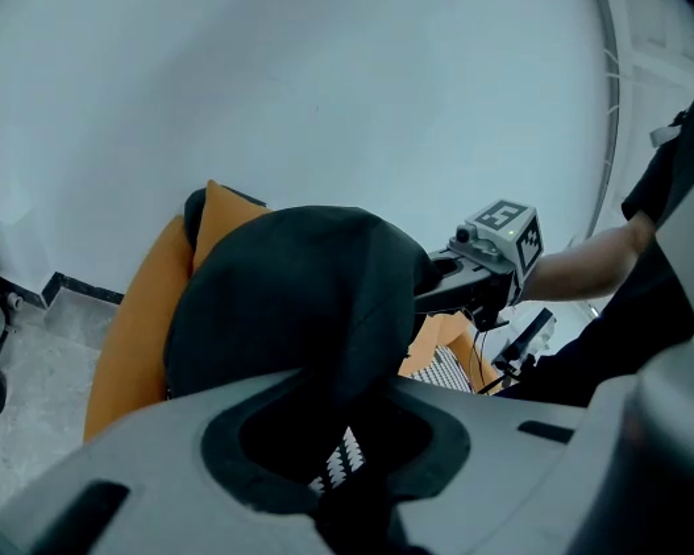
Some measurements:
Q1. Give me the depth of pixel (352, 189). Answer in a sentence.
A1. The camera's distance to pixel (352, 189) comes out to 0.589 m.

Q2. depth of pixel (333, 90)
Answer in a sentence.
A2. Measured from the camera, pixel (333, 90) is 0.372 m away.

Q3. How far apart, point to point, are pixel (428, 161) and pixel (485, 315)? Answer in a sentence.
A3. The distance separating pixel (428, 161) and pixel (485, 315) is roughly 0.580 m.

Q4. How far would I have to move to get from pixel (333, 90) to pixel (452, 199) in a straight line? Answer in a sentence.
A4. The actual distance between pixel (333, 90) and pixel (452, 199) is close to 0.633 m.

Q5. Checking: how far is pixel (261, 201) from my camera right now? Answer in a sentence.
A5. Pixel (261, 201) has a depth from the camera of 0.503 m.

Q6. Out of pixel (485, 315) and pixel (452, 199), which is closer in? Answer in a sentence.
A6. Between pixel (485, 315) and pixel (452, 199), the one more in the foreground is pixel (485, 315).

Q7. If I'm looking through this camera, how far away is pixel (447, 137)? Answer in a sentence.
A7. The distance from the camera to pixel (447, 137) is 0.557 m.

